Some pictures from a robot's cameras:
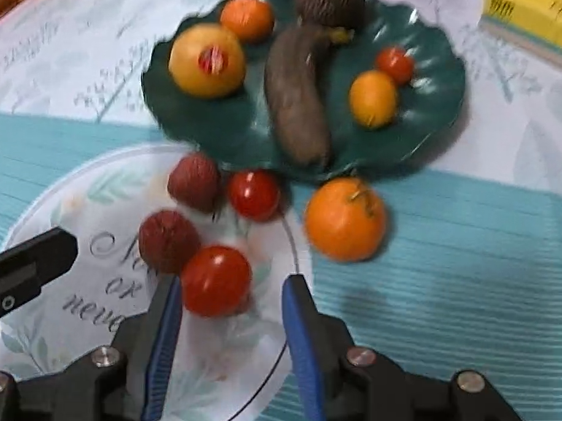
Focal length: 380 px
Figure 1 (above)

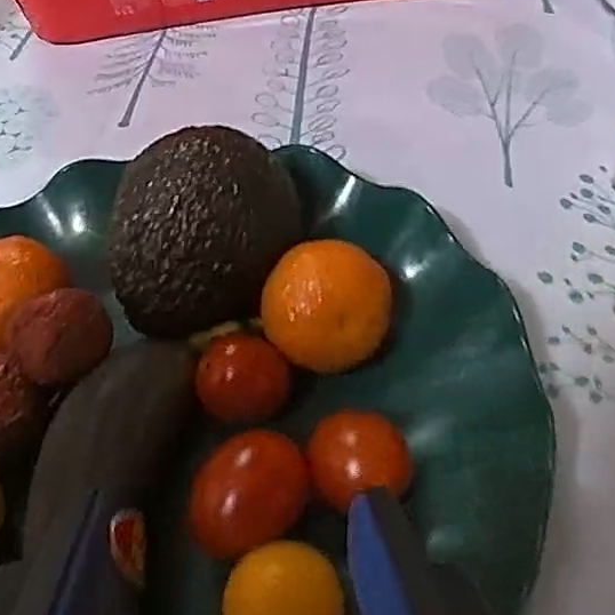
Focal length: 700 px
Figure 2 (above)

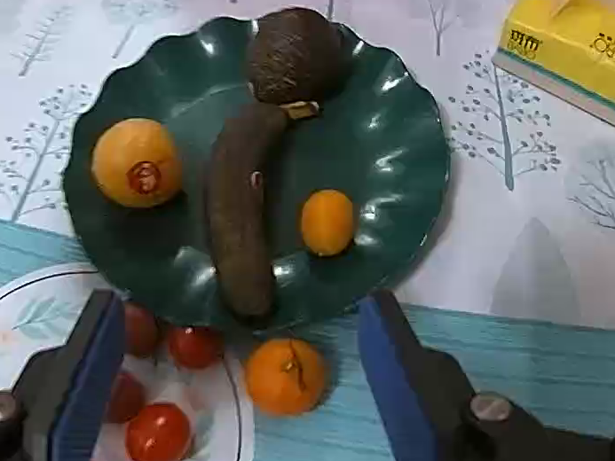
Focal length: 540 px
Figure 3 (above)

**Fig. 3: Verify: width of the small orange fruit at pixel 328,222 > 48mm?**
nope

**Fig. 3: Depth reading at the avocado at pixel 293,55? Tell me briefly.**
Maybe 344mm.

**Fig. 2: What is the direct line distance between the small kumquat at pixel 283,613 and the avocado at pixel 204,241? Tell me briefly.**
Around 109mm, point to point.

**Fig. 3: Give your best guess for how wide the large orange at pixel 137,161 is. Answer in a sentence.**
My estimate is 55mm.

